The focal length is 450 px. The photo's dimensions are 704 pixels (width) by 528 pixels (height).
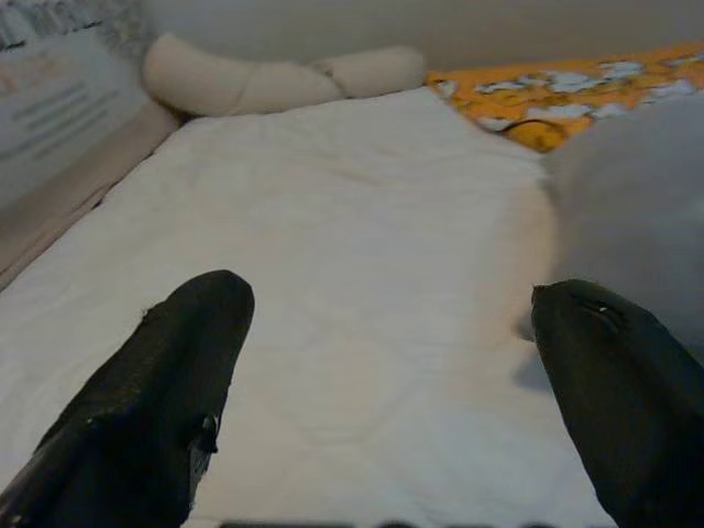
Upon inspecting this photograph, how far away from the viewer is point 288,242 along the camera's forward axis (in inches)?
23.22

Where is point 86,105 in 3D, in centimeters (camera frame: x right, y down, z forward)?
(-50.9, -30.4, 85.1)

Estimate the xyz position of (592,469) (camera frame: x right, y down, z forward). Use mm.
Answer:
(41, 35, 78)

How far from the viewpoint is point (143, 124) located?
1.012 meters

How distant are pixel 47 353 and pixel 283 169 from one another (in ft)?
1.565

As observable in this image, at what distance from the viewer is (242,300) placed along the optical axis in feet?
0.322

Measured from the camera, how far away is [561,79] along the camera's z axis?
1.072 metres

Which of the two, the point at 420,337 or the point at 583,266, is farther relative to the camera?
the point at 420,337

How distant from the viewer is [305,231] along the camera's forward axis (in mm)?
608

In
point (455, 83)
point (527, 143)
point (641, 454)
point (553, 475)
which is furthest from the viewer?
point (455, 83)

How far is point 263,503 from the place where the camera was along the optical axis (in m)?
0.318

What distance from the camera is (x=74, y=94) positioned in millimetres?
828

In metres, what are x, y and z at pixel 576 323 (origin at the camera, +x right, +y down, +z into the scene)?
(0.041, 0.011, 0.083)

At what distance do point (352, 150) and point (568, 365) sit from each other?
809 mm

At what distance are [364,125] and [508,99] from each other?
12.66 inches

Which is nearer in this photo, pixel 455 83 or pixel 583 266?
pixel 583 266

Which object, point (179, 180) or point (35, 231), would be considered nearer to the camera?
point (35, 231)

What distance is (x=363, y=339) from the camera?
424mm

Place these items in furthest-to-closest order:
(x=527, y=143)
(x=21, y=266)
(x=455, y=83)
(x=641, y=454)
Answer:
(x=455, y=83) → (x=527, y=143) → (x=21, y=266) → (x=641, y=454)

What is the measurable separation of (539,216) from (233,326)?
1.814ft

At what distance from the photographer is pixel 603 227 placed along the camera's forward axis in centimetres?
33.4

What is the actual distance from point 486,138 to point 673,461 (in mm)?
838

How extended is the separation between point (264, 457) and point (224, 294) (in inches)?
11.24
